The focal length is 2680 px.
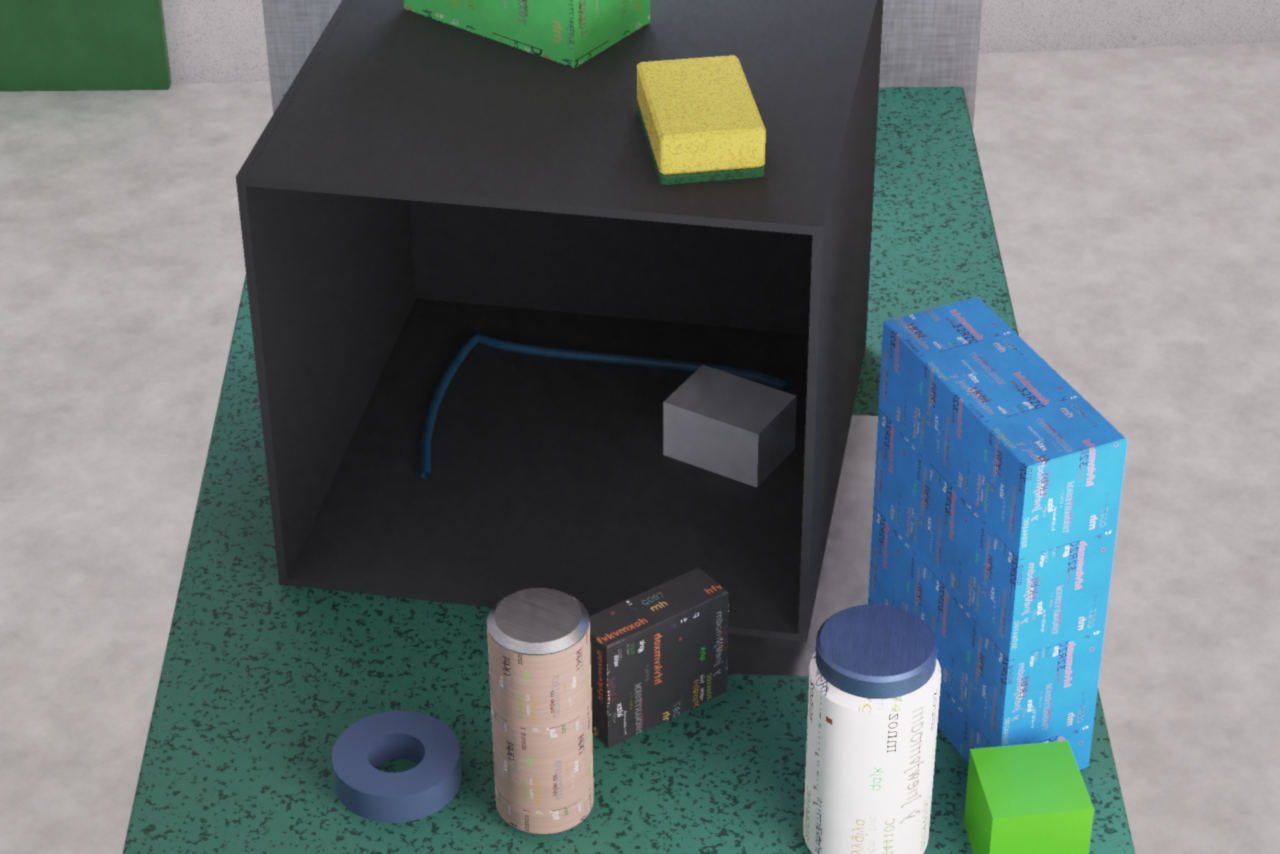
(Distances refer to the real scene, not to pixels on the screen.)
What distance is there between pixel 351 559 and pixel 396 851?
24.9cm

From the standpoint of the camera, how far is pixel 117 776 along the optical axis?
2780mm

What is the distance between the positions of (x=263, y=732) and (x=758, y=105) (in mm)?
451

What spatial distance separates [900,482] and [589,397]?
34.8cm

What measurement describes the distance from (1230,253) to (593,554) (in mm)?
2168

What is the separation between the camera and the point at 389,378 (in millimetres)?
1788

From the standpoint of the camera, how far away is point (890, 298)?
1.88m

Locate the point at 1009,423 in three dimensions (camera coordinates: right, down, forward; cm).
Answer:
(18.8, -0.2, 136.2)

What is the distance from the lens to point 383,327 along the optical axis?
1.79 metres

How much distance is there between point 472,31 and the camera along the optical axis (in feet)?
5.22

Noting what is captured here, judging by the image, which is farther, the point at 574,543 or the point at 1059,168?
the point at 1059,168

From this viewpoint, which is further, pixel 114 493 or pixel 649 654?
pixel 114 493

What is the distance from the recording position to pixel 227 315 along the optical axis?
3.50m

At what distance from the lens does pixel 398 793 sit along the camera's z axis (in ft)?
4.72

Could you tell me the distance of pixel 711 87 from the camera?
1.47 metres

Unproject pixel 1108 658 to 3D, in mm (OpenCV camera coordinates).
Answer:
(511, 253, 2924)

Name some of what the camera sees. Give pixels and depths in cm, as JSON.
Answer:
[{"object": "can", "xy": [541, 710], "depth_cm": 138.4}, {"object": "box", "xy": [995, 525], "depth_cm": 137.9}]

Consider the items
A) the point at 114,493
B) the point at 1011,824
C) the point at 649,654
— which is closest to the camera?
the point at 1011,824
